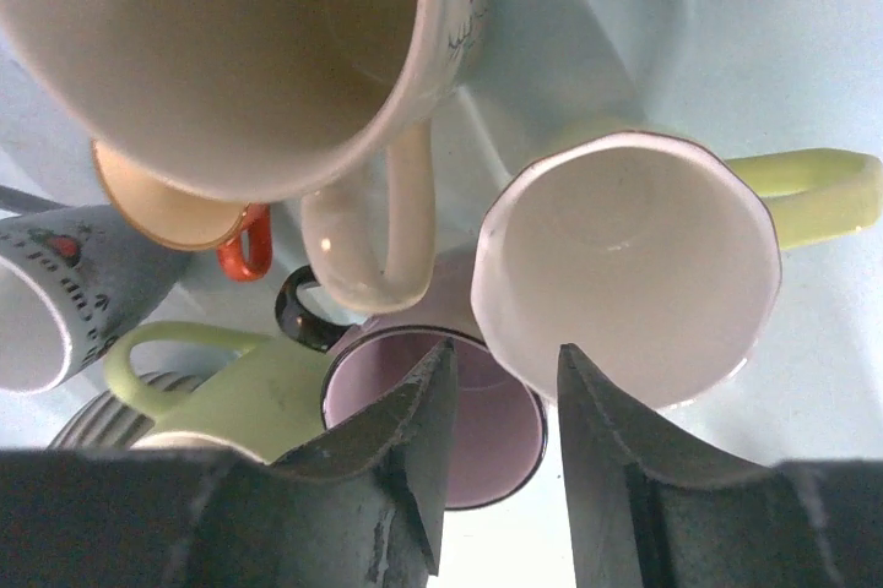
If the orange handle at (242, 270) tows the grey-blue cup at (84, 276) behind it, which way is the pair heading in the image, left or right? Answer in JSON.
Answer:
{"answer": "right"}
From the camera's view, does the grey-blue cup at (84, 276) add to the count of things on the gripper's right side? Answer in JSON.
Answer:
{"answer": "no"}
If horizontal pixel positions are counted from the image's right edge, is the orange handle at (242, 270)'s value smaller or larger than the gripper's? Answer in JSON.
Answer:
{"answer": "larger"}
